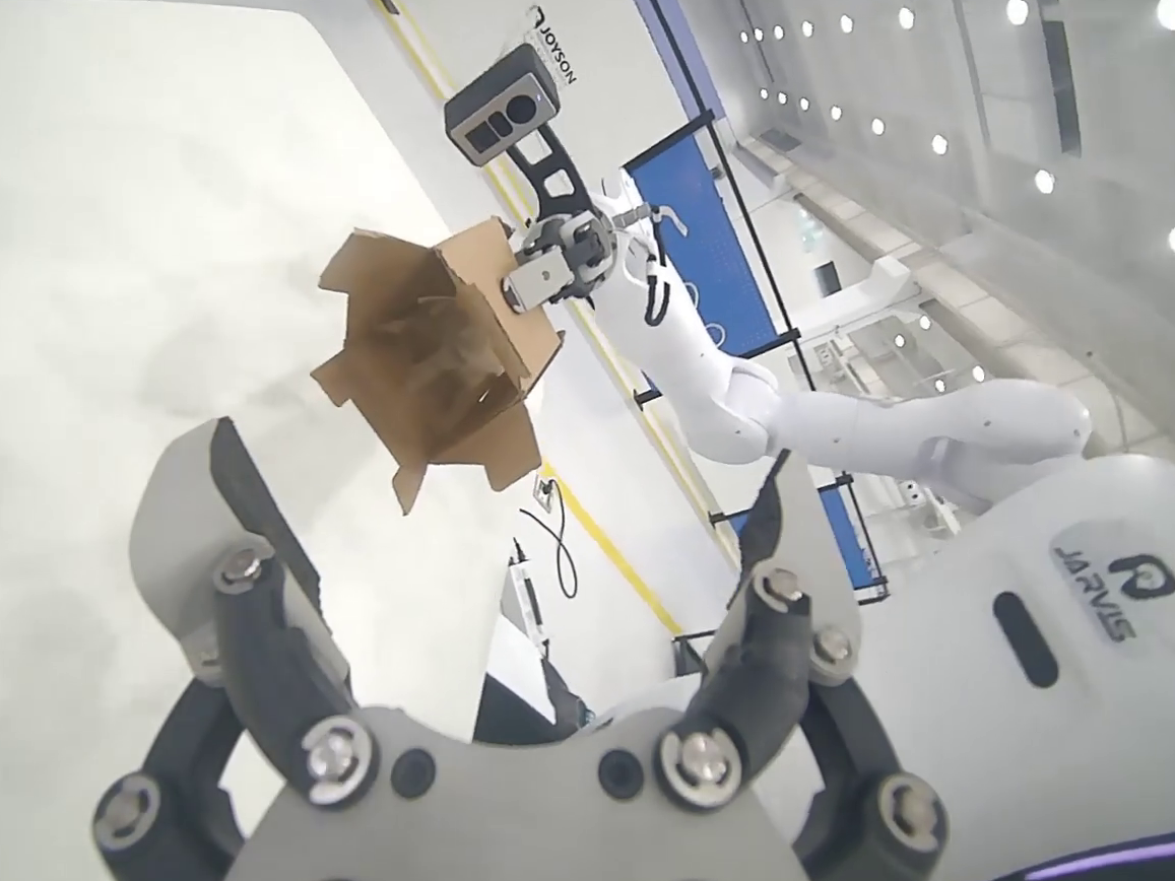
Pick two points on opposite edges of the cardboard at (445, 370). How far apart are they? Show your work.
Physical size: about 12.7 cm
Opposite edges: (371, 232), (508, 485)
Size in the image = sqrt((508 - 371)^2 + (485 - 232)^2) = 288 px
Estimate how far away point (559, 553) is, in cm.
187.5
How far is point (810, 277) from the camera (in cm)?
545.4
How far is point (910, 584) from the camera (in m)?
0.413
